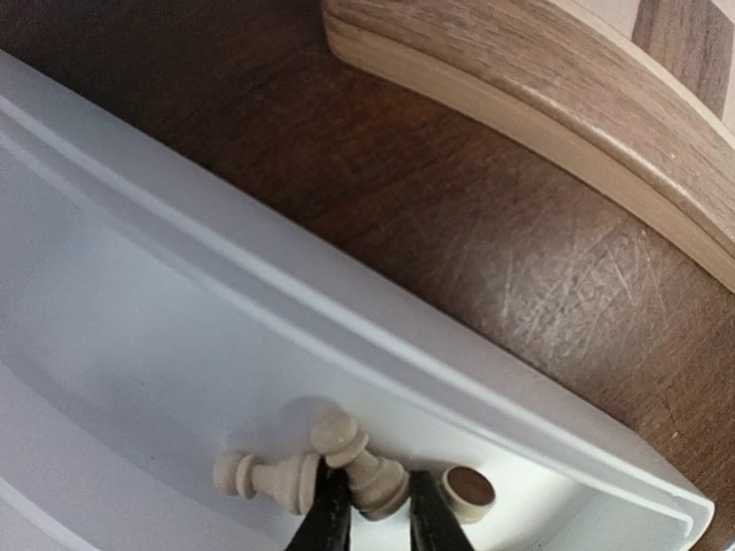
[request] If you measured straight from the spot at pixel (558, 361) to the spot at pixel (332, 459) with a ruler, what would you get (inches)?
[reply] Best guess: 2.5 inches.
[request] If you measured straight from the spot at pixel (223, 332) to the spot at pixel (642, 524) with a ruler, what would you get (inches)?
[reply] Best guess: 5.0 inches.
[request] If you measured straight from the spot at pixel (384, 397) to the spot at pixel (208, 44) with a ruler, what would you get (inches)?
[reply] Best guess: 3.7 inches.
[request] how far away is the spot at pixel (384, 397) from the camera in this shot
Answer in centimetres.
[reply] The camera is 8.9 centimetres from the spot at pixel (384, 397).
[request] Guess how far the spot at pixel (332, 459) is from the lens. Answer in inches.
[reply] 3.4 inches, roughly.
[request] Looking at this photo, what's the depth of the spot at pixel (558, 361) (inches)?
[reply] The camera is 3.7 inches from the spot at pixel (558, 361).
